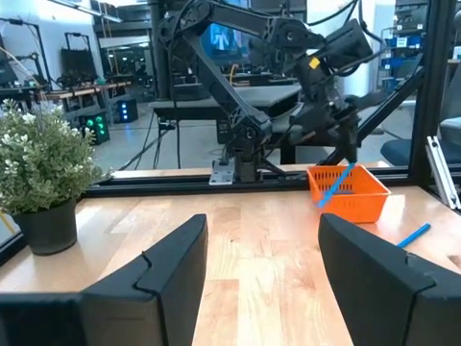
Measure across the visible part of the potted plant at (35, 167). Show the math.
Physical size ≈ 14.1 cm
Edges: (5, 211), (67, 122)
Size in the image = √((67 − 5)² + (211 − 122)²) = 108 px
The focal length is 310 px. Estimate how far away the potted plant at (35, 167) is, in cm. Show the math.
Depth = focal length × physical size / size in the image = 310 × 14.1 / 108 = 40.5 cm
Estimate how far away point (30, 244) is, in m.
0.464
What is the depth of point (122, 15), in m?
4.456
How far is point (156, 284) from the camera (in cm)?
6.1
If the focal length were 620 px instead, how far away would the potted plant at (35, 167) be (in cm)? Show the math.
Depth = focal length × physical size / size in the image = 620 × 14.1 / 108 = 80.9 cm
